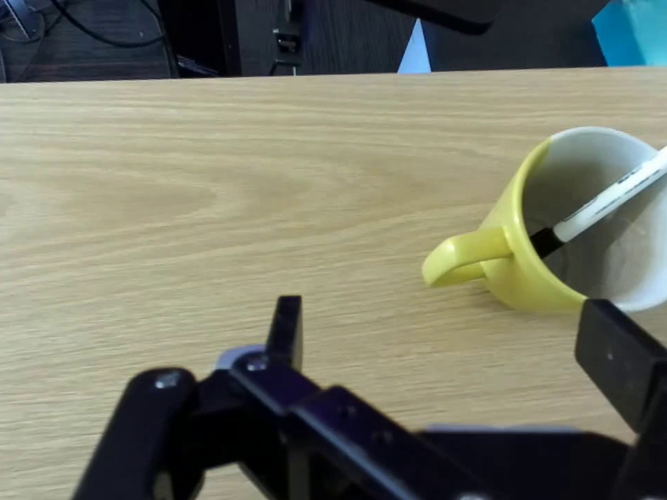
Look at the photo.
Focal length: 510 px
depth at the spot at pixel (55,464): 29.3 cm.
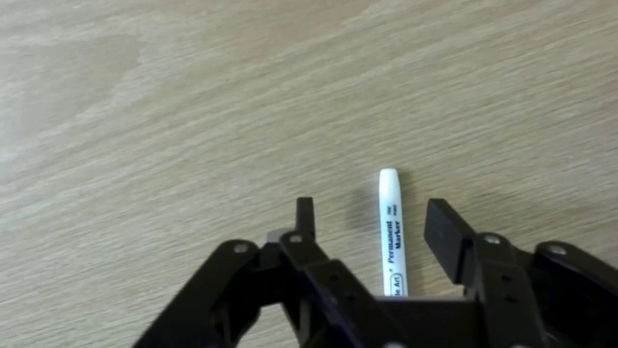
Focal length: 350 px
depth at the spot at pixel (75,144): 18.0 cm.
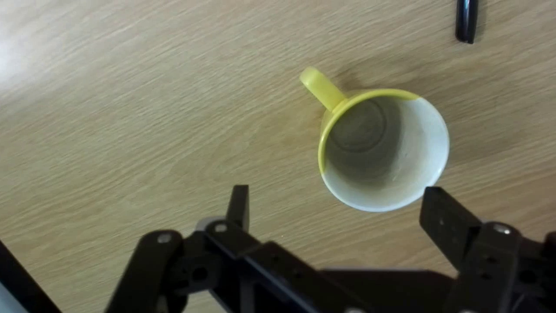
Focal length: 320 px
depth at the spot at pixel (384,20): 30.6 cm.
